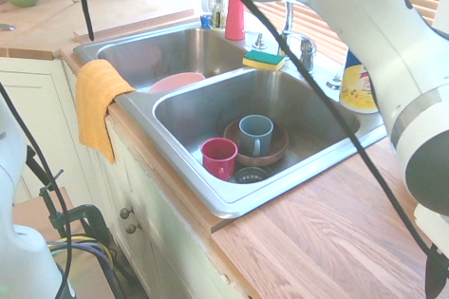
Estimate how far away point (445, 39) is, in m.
0.326
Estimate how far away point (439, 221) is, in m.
0.403
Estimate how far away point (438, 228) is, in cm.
40.7
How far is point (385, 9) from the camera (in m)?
0.300
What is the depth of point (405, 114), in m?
0.285
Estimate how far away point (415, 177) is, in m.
0.261
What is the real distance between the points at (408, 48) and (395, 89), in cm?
4.0
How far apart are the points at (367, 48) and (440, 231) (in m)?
0.225
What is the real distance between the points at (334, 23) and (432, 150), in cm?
13.1
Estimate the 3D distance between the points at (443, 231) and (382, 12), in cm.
25.0
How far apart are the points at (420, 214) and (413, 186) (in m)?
0.192
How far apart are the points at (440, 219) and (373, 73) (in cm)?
18.5
